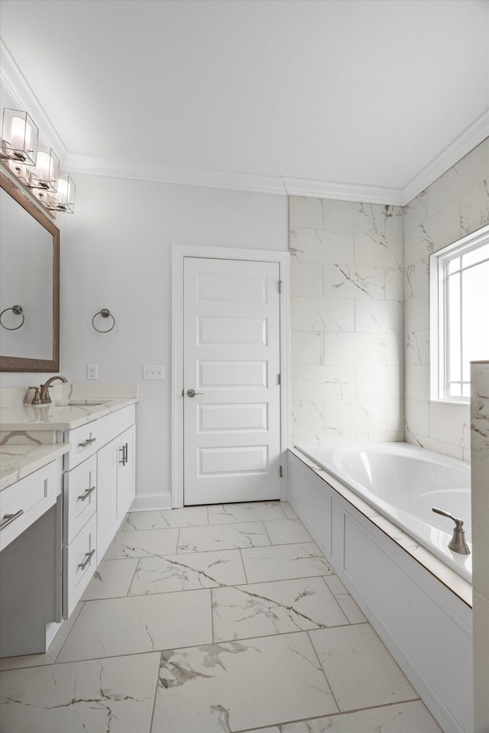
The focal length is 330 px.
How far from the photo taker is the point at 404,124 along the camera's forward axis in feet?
6.77

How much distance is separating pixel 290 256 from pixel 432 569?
2259 mm

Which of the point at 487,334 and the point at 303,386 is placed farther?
the point at 303,386

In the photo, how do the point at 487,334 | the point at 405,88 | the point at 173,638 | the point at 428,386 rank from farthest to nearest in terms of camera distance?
1. the point at 428,386
2. the point at 487,334
3. the point at 405,88
4. the point at 173,638

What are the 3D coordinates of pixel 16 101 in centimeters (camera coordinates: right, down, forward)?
(-125, -145, 180)

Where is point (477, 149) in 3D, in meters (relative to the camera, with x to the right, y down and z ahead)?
(1.49, -1.38, 2.10)

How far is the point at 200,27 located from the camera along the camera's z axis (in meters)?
1.47

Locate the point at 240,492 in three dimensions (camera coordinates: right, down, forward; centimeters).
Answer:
(-3, 100, 261)

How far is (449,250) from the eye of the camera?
240 centimetres

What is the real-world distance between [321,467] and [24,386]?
6.13 feet

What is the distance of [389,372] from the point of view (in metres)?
2.83

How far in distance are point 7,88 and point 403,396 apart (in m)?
3.32

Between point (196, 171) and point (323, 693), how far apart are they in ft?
9.80

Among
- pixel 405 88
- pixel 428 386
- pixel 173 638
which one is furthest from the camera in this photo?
pixel 428 386

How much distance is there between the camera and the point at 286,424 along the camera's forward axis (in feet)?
8.73

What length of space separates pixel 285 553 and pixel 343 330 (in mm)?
1731

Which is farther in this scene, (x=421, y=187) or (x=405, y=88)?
(x=421, y=187)

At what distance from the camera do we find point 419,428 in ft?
8.75

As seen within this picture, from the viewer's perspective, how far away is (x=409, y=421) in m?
2.79

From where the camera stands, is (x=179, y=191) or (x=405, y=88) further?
(x=179, y=191)

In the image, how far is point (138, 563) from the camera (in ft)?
5.90

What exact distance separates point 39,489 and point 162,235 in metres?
2.01

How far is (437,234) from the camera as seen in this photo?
2461 millimetres
